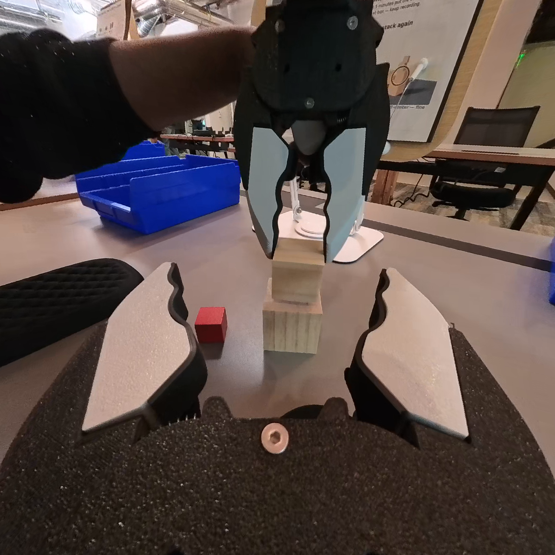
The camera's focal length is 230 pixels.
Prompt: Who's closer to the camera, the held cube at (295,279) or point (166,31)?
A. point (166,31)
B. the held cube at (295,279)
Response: B

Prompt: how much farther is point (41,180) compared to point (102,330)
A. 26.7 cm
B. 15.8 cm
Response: B

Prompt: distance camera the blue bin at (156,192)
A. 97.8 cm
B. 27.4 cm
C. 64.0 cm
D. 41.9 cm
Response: D

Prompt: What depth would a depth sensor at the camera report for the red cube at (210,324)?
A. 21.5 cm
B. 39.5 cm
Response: A

